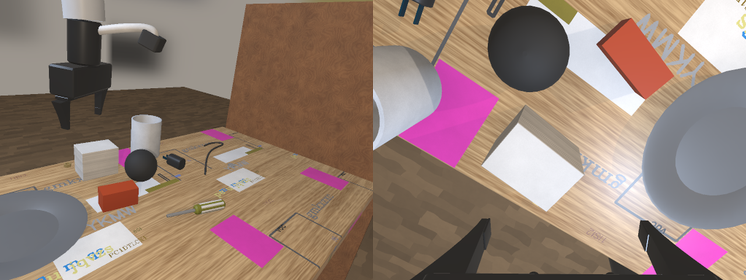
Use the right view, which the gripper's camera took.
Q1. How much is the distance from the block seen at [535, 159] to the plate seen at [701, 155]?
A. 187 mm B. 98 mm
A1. A.

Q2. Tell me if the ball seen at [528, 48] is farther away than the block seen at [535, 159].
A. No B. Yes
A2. A.

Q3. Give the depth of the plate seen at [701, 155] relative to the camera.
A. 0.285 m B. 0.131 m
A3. A.

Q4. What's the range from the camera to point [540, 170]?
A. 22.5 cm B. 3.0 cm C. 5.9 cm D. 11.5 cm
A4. A.

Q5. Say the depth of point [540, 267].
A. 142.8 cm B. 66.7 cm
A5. A.

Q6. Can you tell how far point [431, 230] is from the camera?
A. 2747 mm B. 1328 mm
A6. B.

